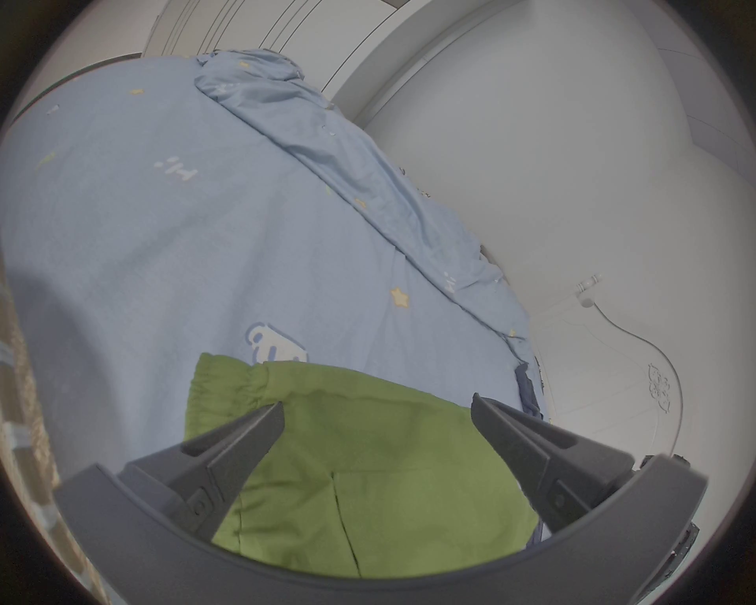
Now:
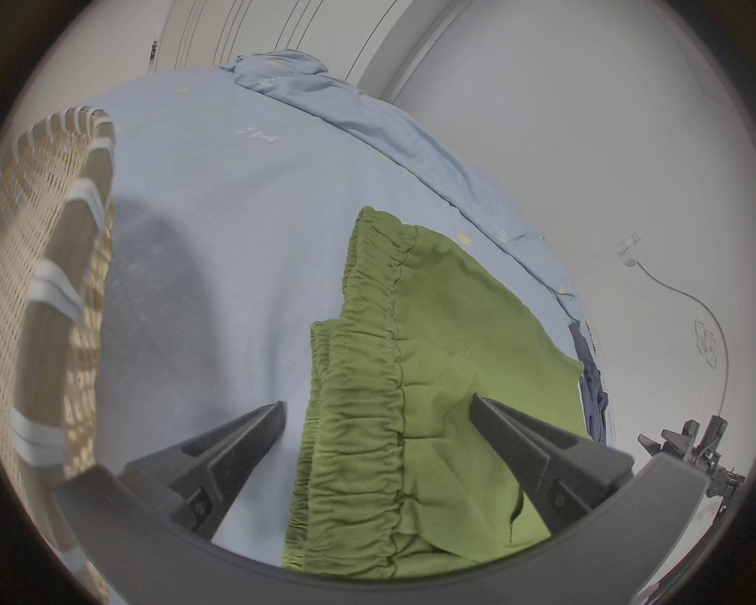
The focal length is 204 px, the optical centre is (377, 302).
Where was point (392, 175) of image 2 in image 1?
[329, 218]
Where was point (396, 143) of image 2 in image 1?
[347, 175]
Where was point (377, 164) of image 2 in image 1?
[314, 203]
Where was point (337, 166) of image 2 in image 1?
[255, 214]
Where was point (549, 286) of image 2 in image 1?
[498, 331]
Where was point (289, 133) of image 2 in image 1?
[215, 164]
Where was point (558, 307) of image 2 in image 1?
[505, 350]
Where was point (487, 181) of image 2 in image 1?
[448, 218]
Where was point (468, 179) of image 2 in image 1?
[423, 221]
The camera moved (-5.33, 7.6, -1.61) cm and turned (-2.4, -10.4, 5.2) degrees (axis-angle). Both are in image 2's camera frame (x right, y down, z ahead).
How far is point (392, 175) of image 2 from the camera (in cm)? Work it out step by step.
Same point in image 1: (329, 218)
Lens distortion: too large to triangulate
Depth by eye ≈ 29.1 cm
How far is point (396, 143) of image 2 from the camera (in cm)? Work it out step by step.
Same point in image 1: (347, 175)
Lens distortion: too large to triangulate
Depth by eye ≈ 34.1 cm
